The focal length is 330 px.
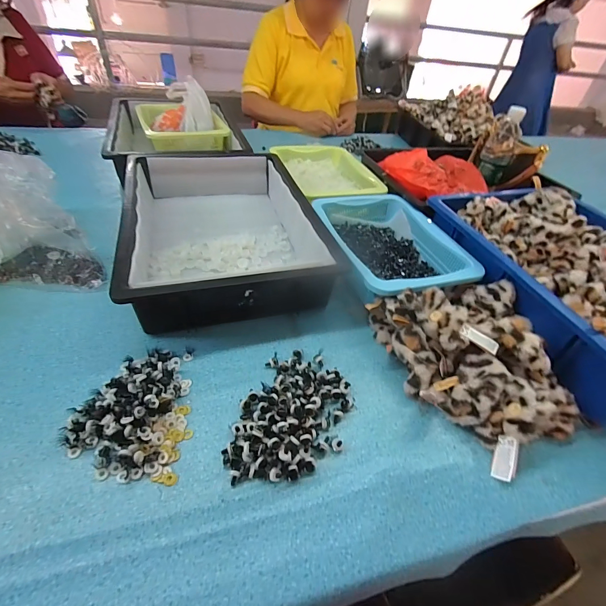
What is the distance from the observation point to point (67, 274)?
507mm

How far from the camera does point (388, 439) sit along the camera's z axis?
1.238ft

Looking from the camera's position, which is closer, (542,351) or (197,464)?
(197,464)

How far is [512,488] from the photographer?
1.138 ft

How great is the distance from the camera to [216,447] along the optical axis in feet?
1.169

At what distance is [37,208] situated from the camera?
0.517 m

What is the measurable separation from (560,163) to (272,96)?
3.363ft

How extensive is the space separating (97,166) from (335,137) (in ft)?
2.643

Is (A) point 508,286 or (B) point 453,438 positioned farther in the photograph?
(A) point 508,286

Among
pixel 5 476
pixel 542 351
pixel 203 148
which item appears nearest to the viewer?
pixel 5 476

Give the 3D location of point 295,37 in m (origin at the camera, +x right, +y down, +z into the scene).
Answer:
(-0.023, -0.871, 1.084)

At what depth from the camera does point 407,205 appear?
658 mm

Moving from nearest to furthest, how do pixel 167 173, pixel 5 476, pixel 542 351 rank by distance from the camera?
pixel 5 476, pixel 542 351, pixel 167 173

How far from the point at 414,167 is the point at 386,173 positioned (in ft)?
0.217

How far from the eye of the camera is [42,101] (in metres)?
1.018

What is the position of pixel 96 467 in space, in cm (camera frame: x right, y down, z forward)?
(-20.4, 16.2, 32.6)

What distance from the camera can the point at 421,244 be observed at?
0.627 meters

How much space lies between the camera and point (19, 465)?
0.324 meters

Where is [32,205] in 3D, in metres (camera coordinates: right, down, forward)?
(-0.417, -0.150, 0.510)

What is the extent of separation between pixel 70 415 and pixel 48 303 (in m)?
0.217

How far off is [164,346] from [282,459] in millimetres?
220

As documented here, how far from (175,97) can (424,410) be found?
3.529ft

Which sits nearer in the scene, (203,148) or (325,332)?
(325,332)
